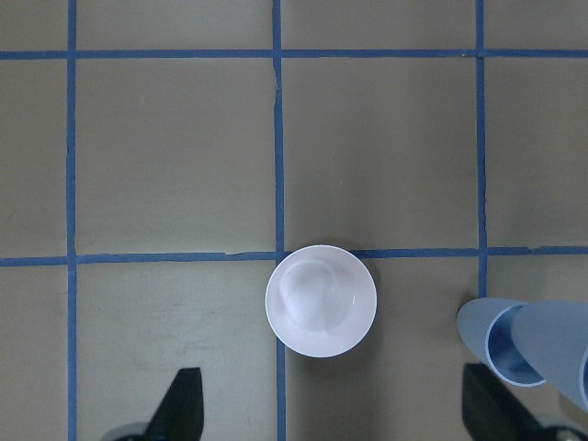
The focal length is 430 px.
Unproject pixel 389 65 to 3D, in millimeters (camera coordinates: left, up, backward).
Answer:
(-102, 179, -499)

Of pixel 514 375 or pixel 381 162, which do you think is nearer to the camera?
pixel 514 375

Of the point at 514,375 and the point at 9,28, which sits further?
the point at 9,28

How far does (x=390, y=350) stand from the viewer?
499mm

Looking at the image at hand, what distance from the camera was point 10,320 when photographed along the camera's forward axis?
49.0 centimetres

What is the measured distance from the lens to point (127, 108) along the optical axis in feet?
1.612

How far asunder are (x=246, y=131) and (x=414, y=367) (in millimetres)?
337

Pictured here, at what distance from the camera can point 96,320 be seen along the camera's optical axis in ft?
1.616

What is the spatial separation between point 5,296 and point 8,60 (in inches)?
10.60

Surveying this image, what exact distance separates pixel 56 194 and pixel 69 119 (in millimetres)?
86

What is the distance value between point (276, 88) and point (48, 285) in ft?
1.133

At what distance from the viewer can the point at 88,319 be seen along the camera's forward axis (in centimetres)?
49.2

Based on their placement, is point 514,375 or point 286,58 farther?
point 286,58

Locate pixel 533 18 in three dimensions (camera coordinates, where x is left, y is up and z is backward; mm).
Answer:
(-272, 236, -503)

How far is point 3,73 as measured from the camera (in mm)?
485

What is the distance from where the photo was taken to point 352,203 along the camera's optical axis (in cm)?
49.9

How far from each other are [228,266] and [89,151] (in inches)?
8.13

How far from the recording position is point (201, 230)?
1.627 feet

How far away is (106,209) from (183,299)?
0.135m

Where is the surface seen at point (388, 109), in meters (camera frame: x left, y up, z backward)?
(-0.101, 0.128, -0.500)

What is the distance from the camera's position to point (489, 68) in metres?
0.502
